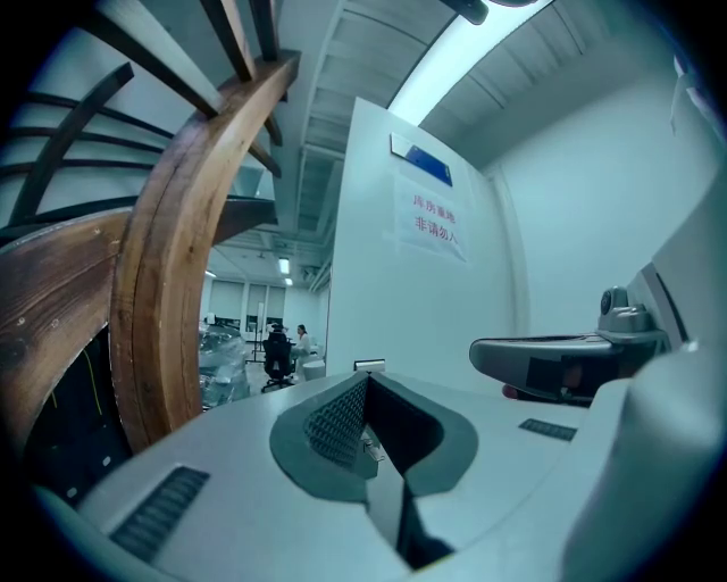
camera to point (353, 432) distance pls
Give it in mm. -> Around 82 mm
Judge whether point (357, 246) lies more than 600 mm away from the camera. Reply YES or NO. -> NO
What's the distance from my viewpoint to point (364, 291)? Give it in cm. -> Around 35.3 cm
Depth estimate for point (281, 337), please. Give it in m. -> Around 2.649 m
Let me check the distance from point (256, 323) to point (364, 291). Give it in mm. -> Around 3604 mm
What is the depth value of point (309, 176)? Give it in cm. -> Around 146.7 cm
